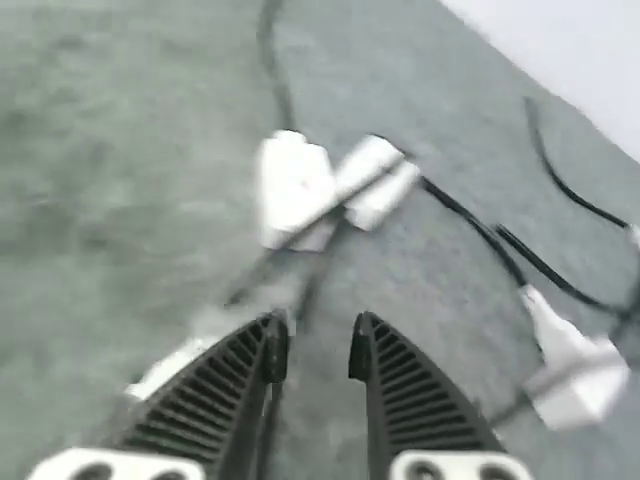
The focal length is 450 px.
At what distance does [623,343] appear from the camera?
0.274 meters

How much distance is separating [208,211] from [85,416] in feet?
0.290

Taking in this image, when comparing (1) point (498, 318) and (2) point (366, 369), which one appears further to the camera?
(1) point (498, 318)

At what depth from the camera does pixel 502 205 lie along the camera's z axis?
0.938 feet

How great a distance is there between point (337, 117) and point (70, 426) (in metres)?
0.193

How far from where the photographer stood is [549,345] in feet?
0.758

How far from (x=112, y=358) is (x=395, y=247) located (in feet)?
0.452

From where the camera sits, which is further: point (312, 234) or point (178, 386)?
point (312, 234)

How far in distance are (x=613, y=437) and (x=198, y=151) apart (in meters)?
0.253

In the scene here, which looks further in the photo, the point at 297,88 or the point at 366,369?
the point at 297,88

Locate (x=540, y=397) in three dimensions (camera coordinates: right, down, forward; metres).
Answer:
(0.098, 0.073, 0.211)

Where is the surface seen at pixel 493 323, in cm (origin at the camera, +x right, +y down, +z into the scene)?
(8.6, 4.3, 23.6)

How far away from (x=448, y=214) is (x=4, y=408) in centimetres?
21.9

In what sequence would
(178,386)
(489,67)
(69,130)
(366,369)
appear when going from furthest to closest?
1. (489,67)
2. (69,130)
3. (366,369)
4. (178,386)

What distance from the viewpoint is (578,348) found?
22.0cm

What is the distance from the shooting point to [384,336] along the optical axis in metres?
0.123

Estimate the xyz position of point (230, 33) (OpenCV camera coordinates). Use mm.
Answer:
(-55, -114, 250)

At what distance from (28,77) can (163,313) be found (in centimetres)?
11.6

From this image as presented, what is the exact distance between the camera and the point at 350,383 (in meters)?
0.186

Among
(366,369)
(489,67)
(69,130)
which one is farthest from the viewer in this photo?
(489,67)

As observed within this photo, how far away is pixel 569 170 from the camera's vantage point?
1.118 ft

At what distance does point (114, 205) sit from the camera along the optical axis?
177mm

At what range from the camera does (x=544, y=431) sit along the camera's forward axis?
21.6 centimetres
